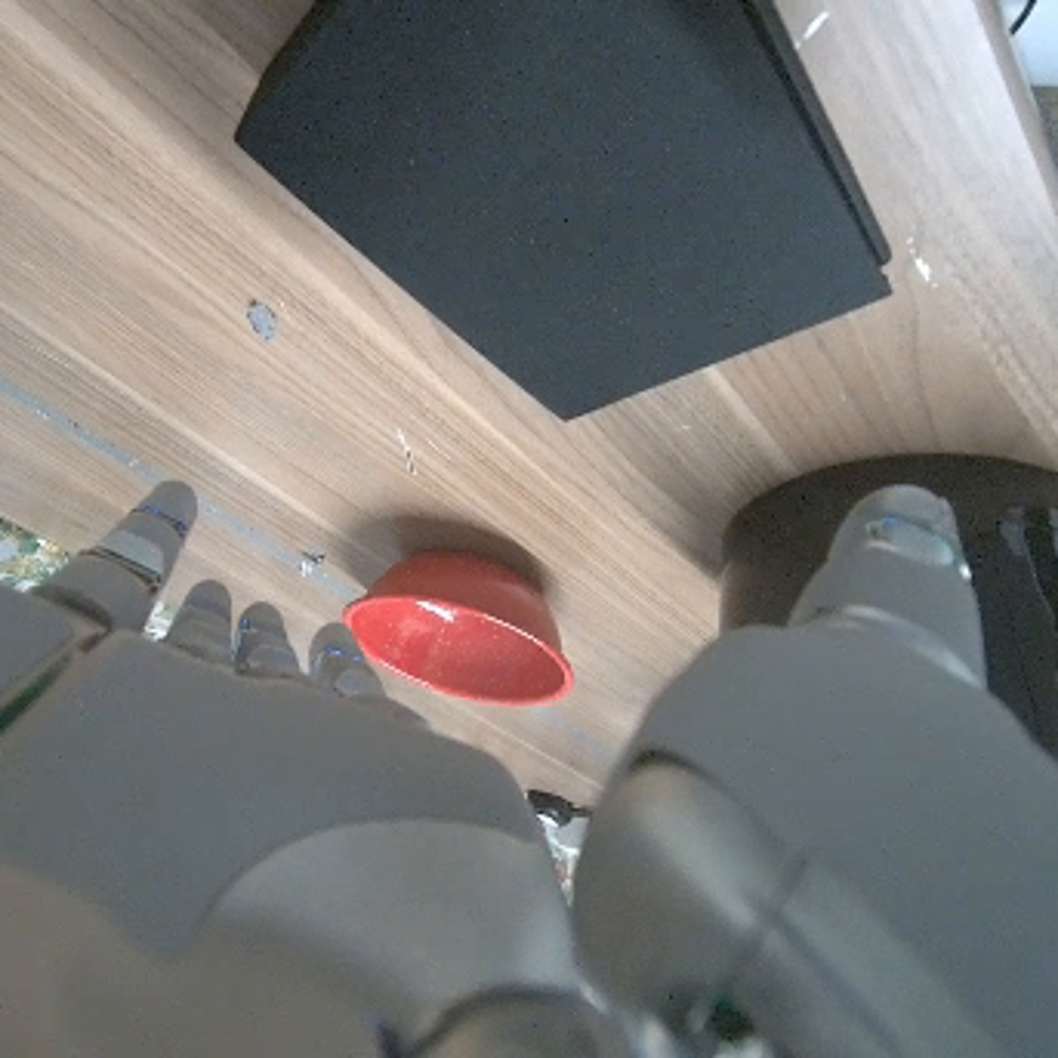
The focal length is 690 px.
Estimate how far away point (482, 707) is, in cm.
77.9
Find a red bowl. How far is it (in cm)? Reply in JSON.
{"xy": [504, 661], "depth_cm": 51.6}
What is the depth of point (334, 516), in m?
0.487
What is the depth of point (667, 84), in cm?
17.9
